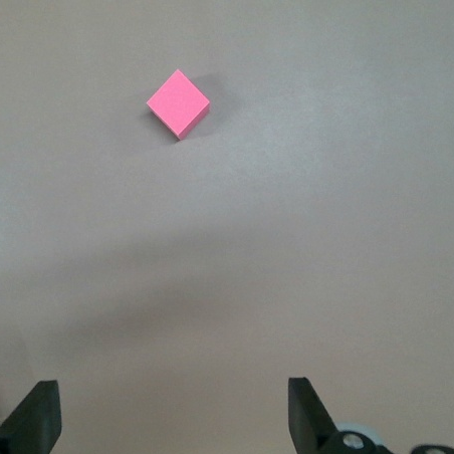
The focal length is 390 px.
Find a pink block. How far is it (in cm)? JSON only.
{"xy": [180, 104], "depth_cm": 49.8}
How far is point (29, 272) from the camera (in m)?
0.603
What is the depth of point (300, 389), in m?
0.137
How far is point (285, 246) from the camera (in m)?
0.583
